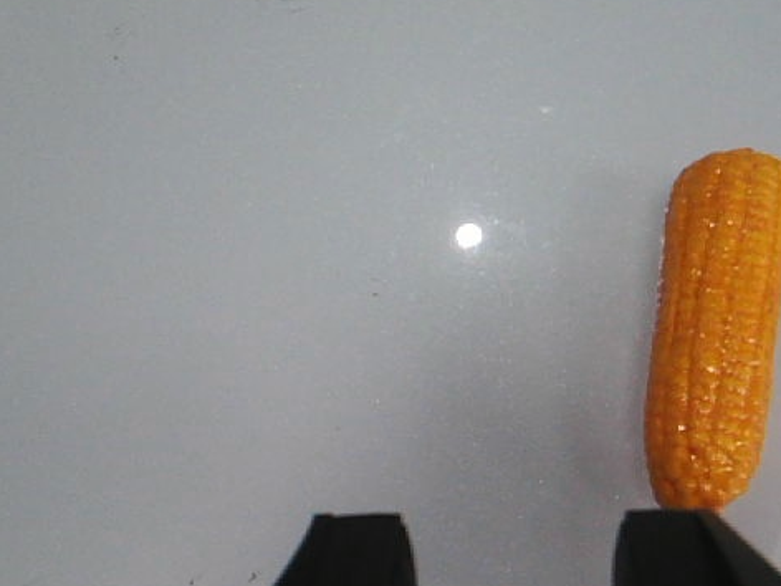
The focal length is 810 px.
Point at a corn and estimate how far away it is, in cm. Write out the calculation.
Pixel: (728, 222)
Endpoints: (658, 322), (776, 335)
Apparent size = sqrt((776 - 658)^2 + (335 - 322)^2) = 119 px
Physical size: about 3.8 cm
Depth = focal length * physical size / apparent size = 810 * 3.8 / 119 = 25.9 cm
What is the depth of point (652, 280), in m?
0.321
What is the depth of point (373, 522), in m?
0.110
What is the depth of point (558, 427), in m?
0.303
